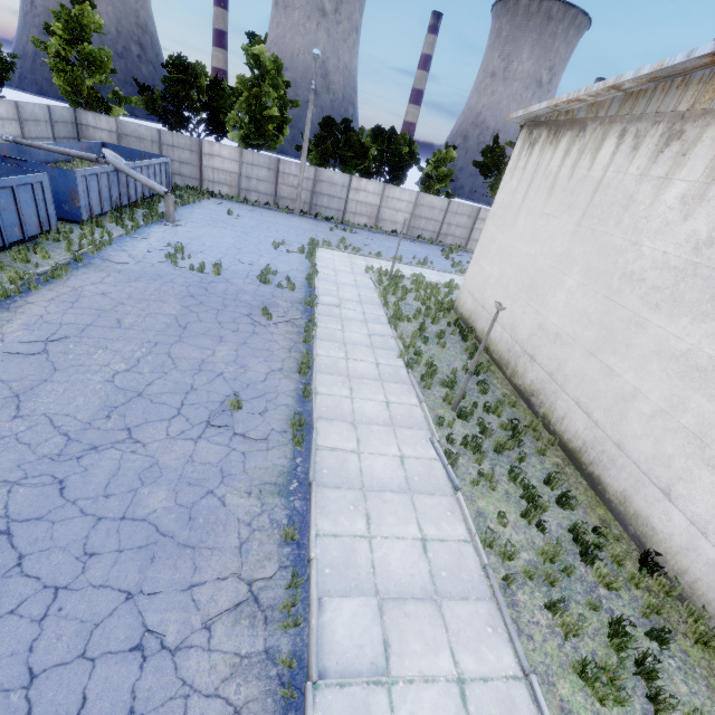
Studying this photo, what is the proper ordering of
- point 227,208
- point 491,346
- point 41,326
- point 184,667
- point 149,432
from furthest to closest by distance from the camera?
point 227,208
point 491,346
point 41,326
point 149,432
point 184,667

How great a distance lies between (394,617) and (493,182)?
127 feet

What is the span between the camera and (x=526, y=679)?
16.5 feet

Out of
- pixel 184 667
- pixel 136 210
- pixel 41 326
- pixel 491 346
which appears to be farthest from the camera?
pixel 136 210

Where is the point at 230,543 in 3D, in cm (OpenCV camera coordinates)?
(-203, 297, 571)

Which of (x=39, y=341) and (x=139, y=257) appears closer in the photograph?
(x=39, y=341)

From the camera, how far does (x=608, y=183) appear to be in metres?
9.53

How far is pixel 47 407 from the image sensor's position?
720 cm

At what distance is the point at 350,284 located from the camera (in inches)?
695

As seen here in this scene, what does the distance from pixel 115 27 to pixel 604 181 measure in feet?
366

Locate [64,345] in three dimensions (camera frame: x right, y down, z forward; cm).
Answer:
(-732, -29, 892)

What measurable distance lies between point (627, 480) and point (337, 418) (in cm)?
663

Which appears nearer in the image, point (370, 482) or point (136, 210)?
point (370, 482)

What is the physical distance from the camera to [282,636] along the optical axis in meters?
4.82

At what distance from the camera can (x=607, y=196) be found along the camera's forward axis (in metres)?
9.51

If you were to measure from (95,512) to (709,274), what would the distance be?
38.4 feet

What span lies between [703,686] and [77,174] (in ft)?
78.1

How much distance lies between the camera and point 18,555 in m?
4.93

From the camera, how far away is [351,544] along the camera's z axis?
614 centimetres

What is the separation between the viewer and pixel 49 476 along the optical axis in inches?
236

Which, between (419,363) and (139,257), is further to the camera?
(139,257)

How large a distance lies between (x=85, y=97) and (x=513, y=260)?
32278 mm

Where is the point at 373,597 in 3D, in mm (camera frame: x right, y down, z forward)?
(246, 3645, 5438)
